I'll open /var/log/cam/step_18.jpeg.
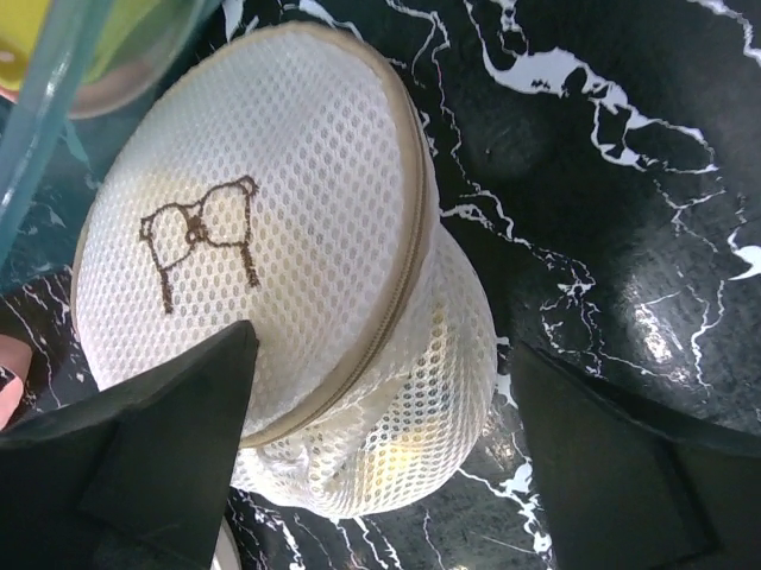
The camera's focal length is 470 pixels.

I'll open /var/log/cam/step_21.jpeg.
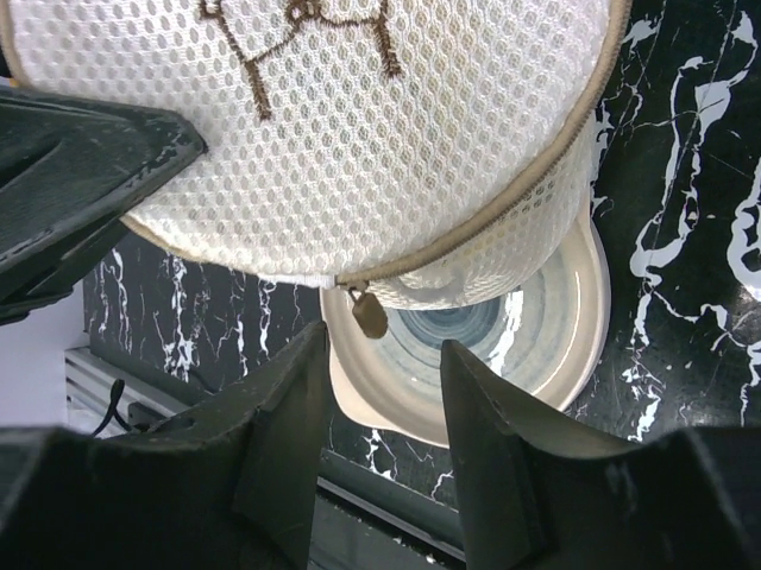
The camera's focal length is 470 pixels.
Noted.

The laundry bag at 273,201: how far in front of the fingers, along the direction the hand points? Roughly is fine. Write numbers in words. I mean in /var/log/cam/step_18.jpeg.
four centimetres
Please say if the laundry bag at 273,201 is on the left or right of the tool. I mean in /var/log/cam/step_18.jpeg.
left
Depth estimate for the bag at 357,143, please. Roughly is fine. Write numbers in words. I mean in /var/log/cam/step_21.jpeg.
thirteen centimetres
